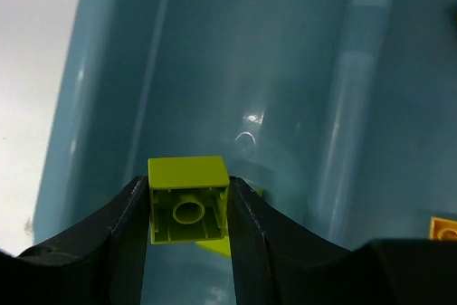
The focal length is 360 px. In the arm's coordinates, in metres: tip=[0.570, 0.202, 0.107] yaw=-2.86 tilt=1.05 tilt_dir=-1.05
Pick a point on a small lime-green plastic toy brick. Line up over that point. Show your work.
Small lime-green plastic toy brick: pixel (189, 186)
Spot straight below the gripper: (187, 185)
Offset right in the image ≈ 0.006 m
Offset up in the image ≈ -0.001 m
Image right, in the arm's axes = (cos(yaw), sin(yaw)) = (cos(-2.86), sin(-2.86)) = (-0.961, -0.278)
Image up, in the arm's axes = (-sin(yaw), cos(yaw)) = (0.278, -0.961)
Move = offset right × image right + offset up × image up = 0.006 × (-0.961, -0.278) + (-0.001) × (0.278, -0.961) = (-0.006, -0.001) m
Target = tip + move = (0.570, 0.202) + (-0.006, -0.001) = (0.564, 0.201) m
Length of the move = √((-0.006)² + (-0.001)²) = 0.006 m
Already lined up (within 0.02 m)? 0.006 < 0.02, so yes
